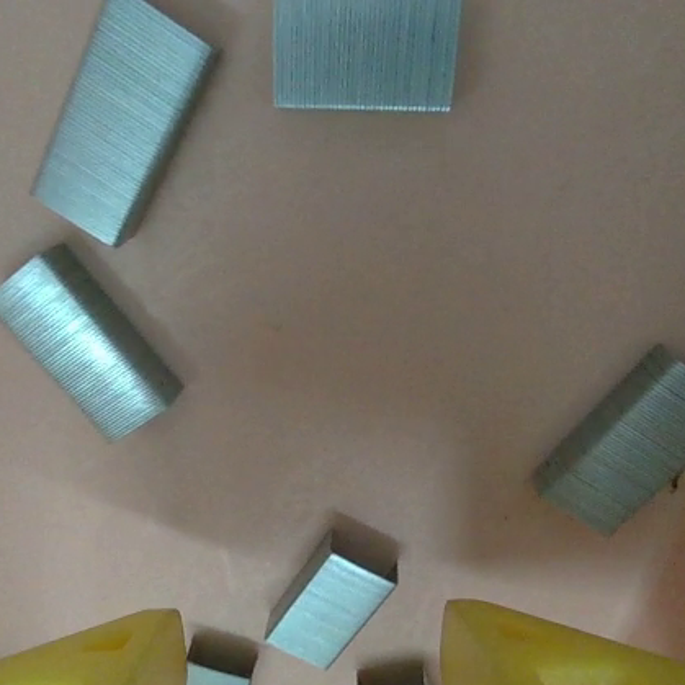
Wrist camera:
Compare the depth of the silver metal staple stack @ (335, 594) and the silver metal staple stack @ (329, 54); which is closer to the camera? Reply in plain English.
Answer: Pretty sure it's the silver metal staple stack @ (329, 54).
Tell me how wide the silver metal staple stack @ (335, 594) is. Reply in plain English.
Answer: It measures about 0.014 metres.
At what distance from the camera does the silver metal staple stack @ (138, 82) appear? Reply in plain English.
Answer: 0.072 metres or so.
